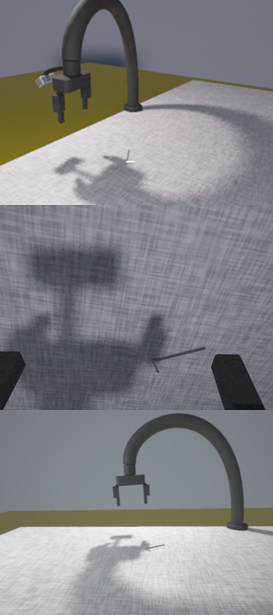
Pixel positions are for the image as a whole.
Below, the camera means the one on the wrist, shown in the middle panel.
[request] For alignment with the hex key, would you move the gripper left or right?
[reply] It's right for the hex key.
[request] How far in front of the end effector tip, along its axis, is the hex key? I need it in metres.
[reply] I'd say 0.131 m.
